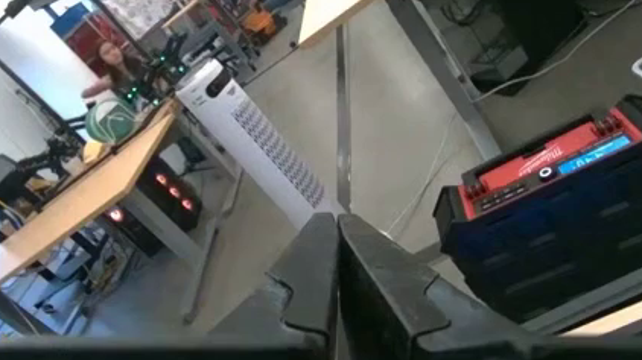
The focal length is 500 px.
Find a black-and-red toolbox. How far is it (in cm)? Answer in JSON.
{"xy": [600, 198], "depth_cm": 99.1}
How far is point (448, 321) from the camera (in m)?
0.061
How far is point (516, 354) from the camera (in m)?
0.038
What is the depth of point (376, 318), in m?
0.074
